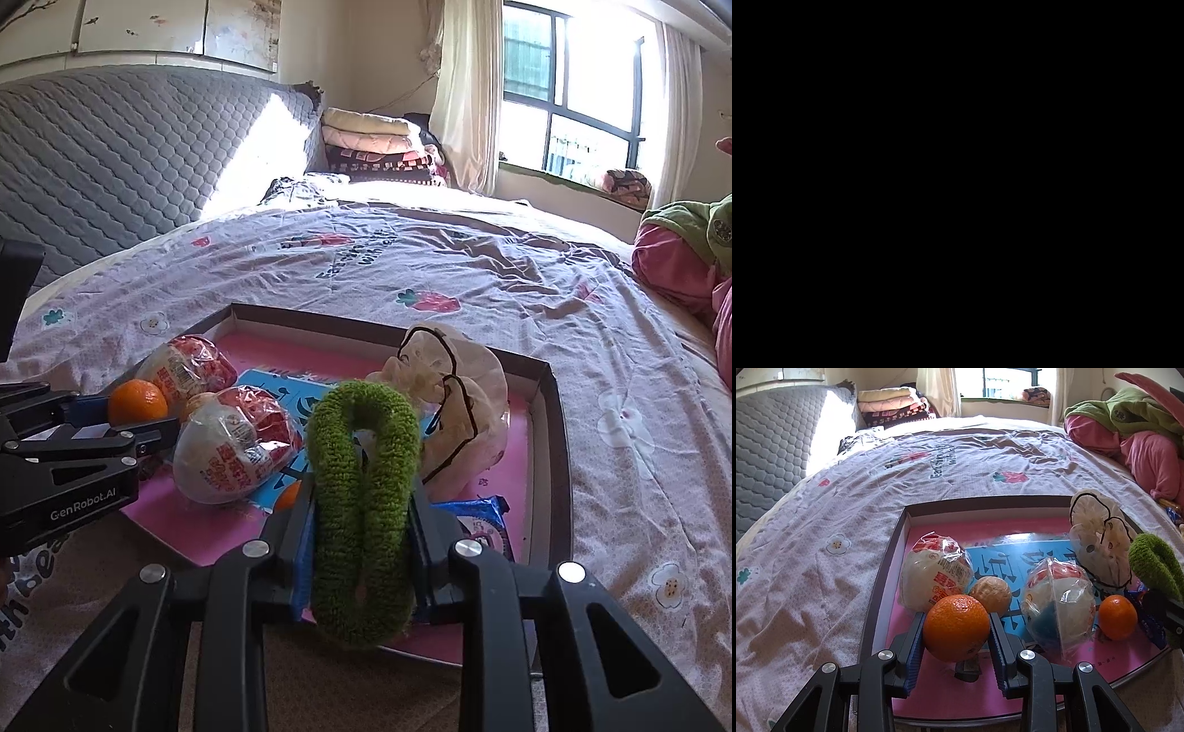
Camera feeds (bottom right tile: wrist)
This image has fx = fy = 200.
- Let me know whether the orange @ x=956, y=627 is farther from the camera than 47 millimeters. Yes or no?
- yes
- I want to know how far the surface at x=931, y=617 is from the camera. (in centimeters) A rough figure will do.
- 10 centimeters.
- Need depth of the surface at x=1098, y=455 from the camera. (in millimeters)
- Around 598 millimeters.
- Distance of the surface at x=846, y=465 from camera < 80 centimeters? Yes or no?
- yes
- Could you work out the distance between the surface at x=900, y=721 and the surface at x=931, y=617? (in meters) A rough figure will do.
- Roughly 0.08 meters.
